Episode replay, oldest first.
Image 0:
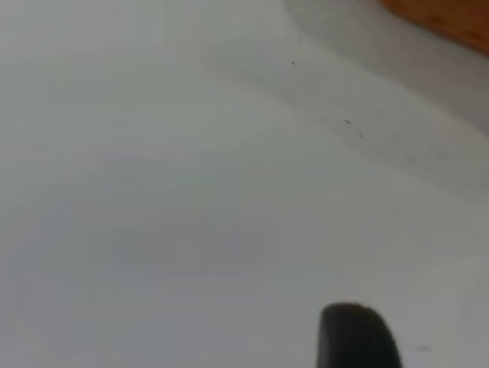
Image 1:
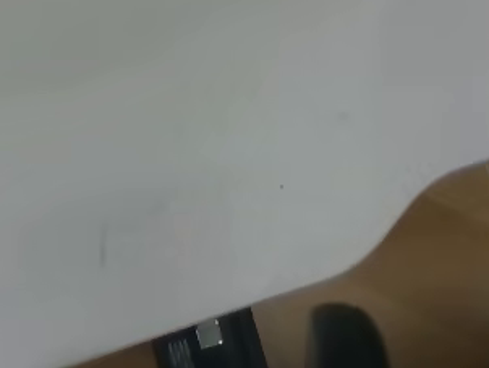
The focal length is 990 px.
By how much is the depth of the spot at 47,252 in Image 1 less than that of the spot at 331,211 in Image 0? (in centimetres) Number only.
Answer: 7.1
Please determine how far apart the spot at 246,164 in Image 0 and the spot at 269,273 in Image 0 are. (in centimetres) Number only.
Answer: 5.5
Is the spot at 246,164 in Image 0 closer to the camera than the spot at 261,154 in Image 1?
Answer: Nope
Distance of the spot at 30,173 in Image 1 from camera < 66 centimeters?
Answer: Yep
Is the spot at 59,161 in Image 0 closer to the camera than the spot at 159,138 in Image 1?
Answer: Nope
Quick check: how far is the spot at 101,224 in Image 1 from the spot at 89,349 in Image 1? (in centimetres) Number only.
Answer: 4.9
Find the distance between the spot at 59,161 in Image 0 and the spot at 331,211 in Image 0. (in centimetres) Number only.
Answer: 13.1
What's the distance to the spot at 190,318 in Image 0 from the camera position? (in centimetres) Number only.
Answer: 43.9
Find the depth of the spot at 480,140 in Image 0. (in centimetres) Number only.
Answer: 48.2
